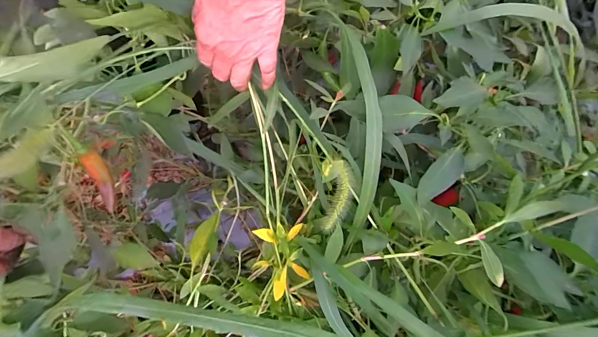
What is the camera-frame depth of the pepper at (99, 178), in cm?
39.2
